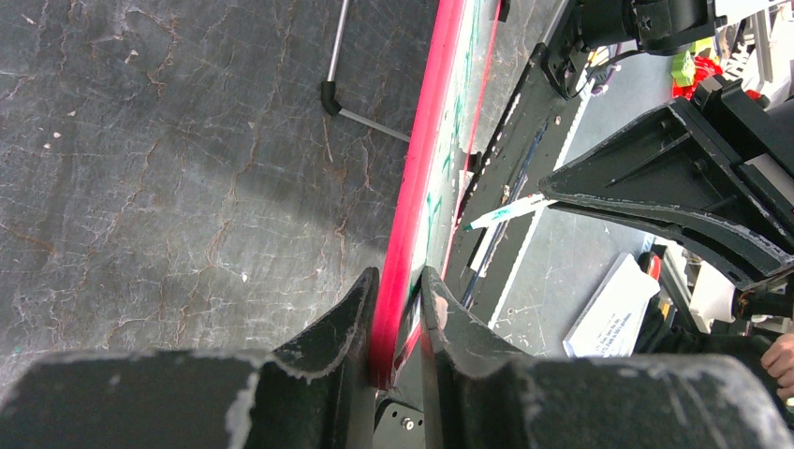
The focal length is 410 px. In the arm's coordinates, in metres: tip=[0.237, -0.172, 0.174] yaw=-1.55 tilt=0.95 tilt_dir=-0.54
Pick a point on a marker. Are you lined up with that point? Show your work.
Marker: at (530, 203)
Spot straight below the gripper: (252, 229)
Offset right in the image ≈ 0.134 m
Offset up in the image ≈ 0.018 m
Image right, in the arm's axes = (cos(yaw), sin(yaw)) = (cos(-1.55), sin(-1.55)) = (0.021, -1.000)
Image up, in the arm's axes = (-sin(yaw), cos(yaw)) = (1.000, 0.021)
Move = offset right × image right + offset up × image up = 0.134 × (0.021, -1.000) + 0.018 × (1.000, 0.021) = (0.021, -0.134) m
Goal = tip + move = (0.237, -0.172) + (0.021, -0.134) = (0.258, -0.306) m
Distance to move = √(0.021² + (-0.134)²) = 0.136 m
Lined up (within 0.02 m)? 0.136 ≥ 0.02, so no
